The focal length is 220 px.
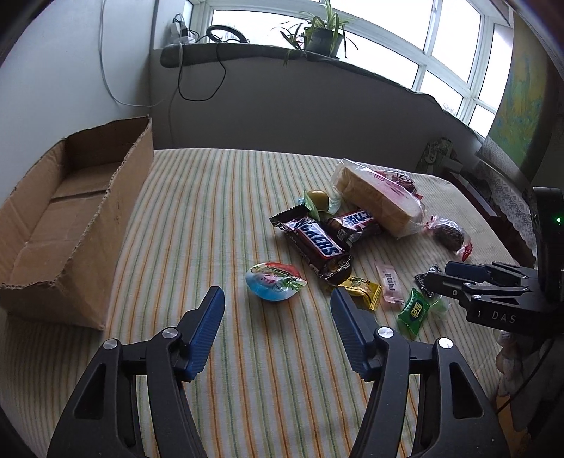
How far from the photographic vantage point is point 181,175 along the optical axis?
0.783 feet

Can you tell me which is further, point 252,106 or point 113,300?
point 252,106

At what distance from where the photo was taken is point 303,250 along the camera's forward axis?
178 millimetres

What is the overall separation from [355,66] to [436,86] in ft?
4.659

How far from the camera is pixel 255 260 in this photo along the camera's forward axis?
172 mm

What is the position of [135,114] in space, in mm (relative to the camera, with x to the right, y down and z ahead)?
(-395, -334, 440)

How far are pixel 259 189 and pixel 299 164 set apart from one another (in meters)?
0.093

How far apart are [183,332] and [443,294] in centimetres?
19.9

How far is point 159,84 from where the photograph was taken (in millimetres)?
468

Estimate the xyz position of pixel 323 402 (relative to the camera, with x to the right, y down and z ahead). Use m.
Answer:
(0.028, 0.102, 0.101)

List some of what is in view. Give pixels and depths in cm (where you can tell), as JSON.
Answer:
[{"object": "potted plant", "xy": [324, 36]}, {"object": "jelly cup", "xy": [275, 285], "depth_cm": 13.7}, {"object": "open cardboard box", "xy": [71, 218]}]

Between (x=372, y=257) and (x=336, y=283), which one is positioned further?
(x=372, y=257)

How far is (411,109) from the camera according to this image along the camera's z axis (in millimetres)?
620

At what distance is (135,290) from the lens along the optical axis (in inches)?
5.16

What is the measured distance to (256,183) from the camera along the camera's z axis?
249mm

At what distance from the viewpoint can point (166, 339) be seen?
6.7cm

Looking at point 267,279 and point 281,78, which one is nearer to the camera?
point 267,279

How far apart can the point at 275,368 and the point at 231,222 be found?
5.15 inches
